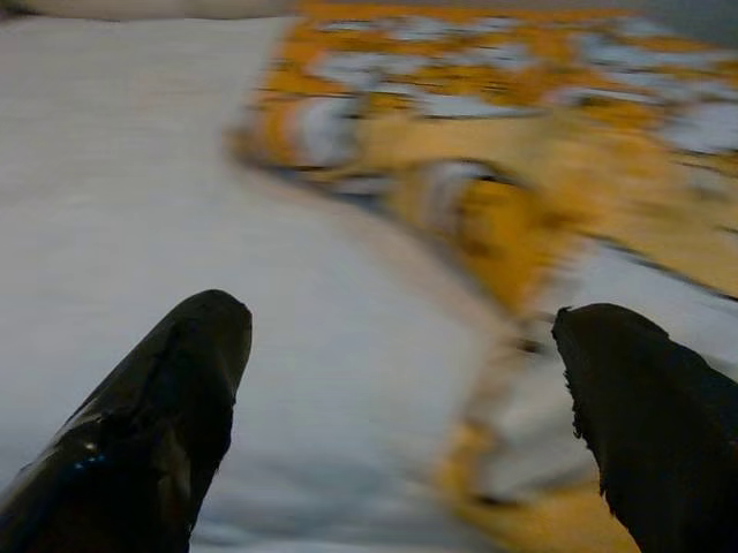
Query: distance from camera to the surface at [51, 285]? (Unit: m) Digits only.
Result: 0.342
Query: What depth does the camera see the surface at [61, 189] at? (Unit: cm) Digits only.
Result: 43.6
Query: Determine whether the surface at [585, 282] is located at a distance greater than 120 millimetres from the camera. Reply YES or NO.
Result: YES.
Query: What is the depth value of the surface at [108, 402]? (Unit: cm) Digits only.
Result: 6.1
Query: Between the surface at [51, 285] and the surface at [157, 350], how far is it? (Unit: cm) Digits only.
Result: 33.8
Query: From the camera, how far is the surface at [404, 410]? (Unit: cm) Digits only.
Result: 27.7
